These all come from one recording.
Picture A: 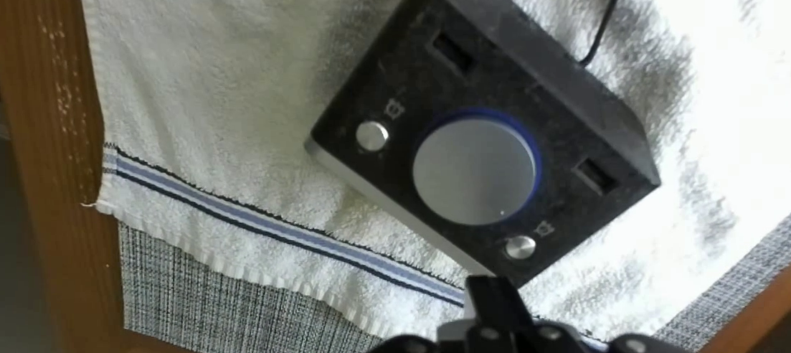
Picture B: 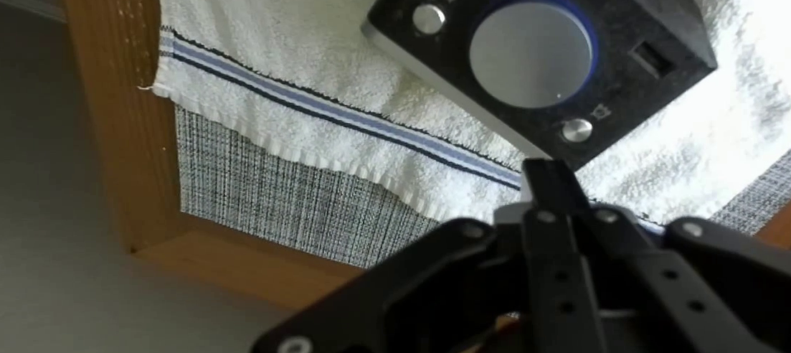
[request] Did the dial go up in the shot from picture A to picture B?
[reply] Yes.
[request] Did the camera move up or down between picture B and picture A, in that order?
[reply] Up.
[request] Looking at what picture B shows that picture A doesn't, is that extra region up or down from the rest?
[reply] Down.
